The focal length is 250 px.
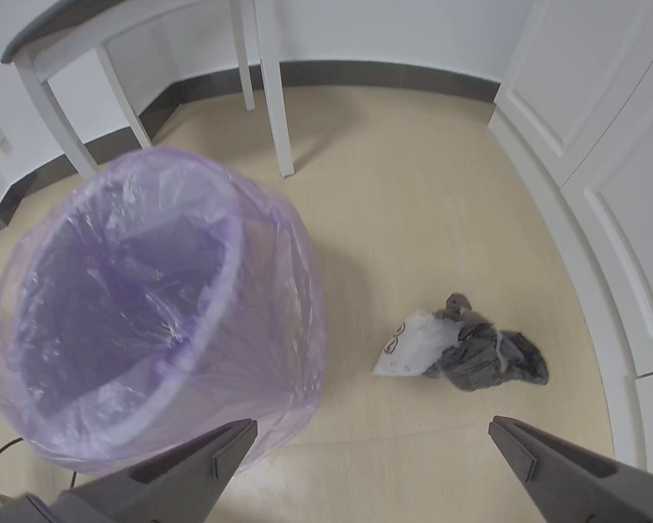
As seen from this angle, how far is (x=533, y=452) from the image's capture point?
0.05 m

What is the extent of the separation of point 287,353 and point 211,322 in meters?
0.07

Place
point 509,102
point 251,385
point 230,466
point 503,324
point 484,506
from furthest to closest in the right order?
point 509,102 > point 503,324 > point 484,506 > point 251,385 > point 230,466

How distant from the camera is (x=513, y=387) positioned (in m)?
0.28

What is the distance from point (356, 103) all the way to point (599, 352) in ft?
2.93

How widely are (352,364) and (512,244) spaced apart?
39.6 centimetres

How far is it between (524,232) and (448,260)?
0.22 metres

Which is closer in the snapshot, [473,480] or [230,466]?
[230,466]

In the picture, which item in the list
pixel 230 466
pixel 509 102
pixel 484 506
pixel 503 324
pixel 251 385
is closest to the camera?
pixel 230 466

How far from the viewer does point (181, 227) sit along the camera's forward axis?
18.6 centimetres

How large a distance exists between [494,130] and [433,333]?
0.73 m

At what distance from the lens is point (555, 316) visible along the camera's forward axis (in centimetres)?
33.3

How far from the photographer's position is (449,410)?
11.01 inches

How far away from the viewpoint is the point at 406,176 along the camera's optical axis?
52.6 centimetres

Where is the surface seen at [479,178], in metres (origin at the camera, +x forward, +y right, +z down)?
(0.526, 0.357, -0.212)

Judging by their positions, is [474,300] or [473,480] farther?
[474,300]

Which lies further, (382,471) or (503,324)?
(503,324)

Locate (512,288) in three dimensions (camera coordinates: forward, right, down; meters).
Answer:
(0.371, 0.331, 0.040)

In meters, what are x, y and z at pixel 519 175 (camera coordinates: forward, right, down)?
(0.536, 0.498, -0.247)

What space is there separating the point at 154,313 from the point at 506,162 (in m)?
0.81

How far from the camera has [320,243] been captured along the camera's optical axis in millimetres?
440

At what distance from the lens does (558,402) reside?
0.25 metres

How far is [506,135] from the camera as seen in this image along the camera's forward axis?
22.64 inches
